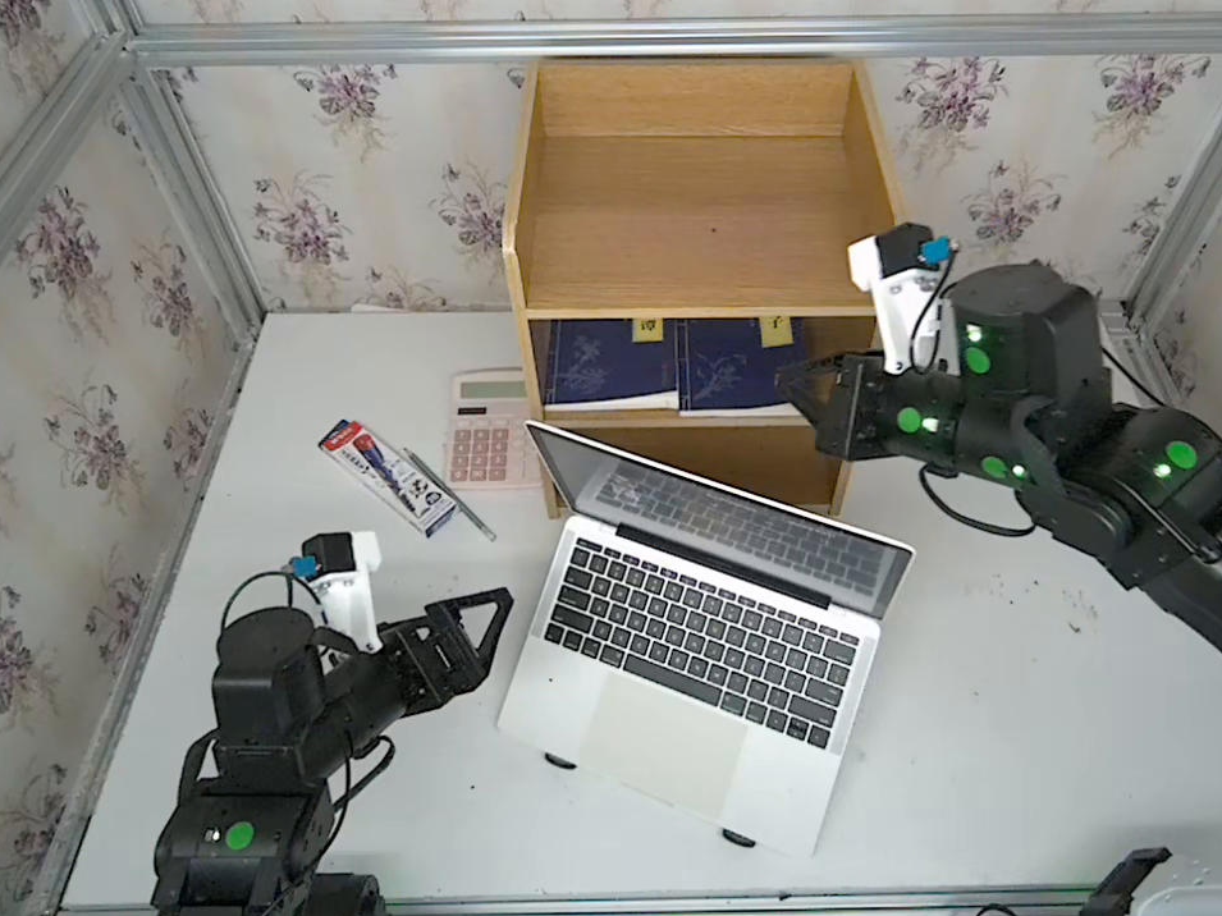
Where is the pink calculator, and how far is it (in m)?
(494, 442), 1.069 m
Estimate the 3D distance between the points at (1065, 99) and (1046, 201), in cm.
14.4
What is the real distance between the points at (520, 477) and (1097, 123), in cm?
77.9
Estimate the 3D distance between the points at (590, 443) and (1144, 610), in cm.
63.8
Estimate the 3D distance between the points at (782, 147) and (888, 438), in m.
0.452
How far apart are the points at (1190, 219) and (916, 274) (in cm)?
76.6
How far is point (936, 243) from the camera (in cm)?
57.4
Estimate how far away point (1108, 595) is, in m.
0.972
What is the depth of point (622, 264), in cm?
82.2
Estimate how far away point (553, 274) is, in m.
0.811
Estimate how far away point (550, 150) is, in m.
0.928
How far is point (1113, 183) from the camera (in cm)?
113.7
